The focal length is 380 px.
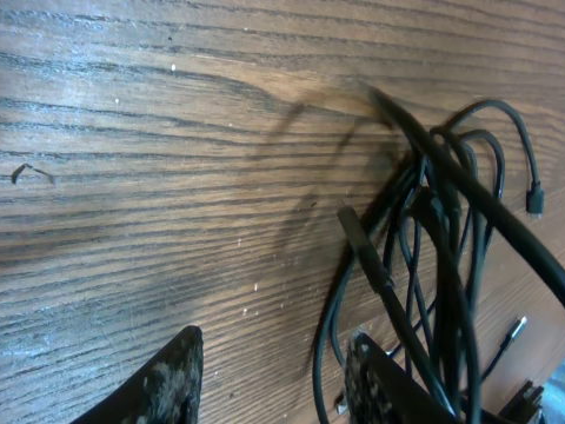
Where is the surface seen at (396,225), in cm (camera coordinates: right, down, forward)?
(6.1, 0.7, 20.7)

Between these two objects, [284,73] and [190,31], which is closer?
[190,31]

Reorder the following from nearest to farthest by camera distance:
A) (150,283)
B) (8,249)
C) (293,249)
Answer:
(8,249), (150,283), (293,249)

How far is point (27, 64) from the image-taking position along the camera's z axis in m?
0.090

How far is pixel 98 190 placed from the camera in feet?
0.353

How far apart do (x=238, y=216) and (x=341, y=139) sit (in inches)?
2.34

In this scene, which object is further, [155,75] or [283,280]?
[283,280]

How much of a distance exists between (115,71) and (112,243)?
4.9 centimetres

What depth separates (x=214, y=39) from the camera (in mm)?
119

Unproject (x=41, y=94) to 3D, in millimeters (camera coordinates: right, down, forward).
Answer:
(-59, -29, 93)

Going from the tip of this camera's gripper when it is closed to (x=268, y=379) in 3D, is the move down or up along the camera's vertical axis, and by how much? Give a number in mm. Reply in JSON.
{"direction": "down", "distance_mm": 43}

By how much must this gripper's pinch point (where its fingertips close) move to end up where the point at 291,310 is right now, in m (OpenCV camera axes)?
(0.006, 0.011, 0.079)

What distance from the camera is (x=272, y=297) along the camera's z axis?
0.537ft

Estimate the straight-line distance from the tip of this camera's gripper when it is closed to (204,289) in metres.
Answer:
0.052

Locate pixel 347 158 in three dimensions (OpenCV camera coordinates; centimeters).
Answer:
(2.9, -2.4, 17.3)

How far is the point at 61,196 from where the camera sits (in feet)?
0.334

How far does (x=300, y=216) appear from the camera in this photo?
163 mm

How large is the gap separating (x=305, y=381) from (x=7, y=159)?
16.3 centimetres

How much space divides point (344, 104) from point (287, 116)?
3.2cm

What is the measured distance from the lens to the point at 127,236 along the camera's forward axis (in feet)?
0.382

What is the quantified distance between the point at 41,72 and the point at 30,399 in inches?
3.60

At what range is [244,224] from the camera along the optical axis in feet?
0.472

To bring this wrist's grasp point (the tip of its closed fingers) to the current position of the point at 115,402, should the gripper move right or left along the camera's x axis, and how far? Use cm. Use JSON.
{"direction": "left", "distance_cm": 2.5}

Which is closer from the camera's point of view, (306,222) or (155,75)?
(155,75)

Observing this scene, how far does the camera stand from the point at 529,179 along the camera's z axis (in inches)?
13.15

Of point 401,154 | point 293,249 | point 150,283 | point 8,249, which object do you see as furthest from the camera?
point 401,154

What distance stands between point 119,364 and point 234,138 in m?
0.085
